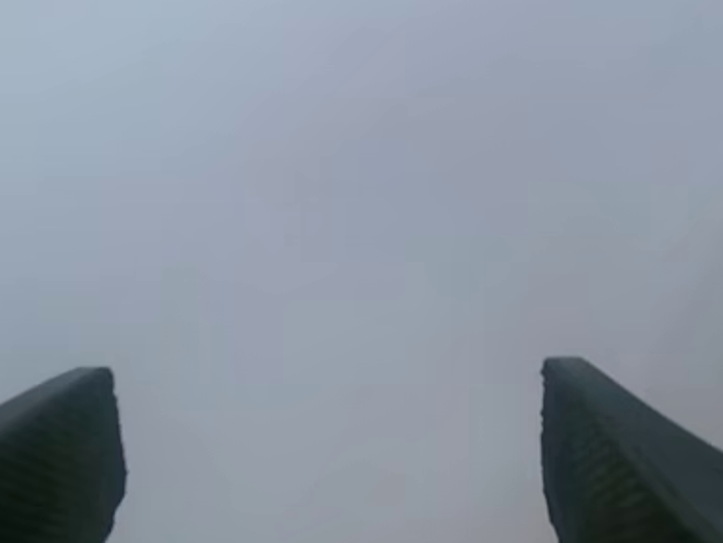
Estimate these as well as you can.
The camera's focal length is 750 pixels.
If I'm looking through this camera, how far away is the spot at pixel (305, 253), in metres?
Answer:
0.427 metres.
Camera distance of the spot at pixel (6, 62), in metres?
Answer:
0.357 metres.
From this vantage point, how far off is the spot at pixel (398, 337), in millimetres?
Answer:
464 millimetres.
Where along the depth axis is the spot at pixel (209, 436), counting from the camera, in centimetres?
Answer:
46.7 centimetres.
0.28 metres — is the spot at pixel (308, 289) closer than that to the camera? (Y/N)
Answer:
N.
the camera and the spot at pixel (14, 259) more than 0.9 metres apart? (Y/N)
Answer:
N.
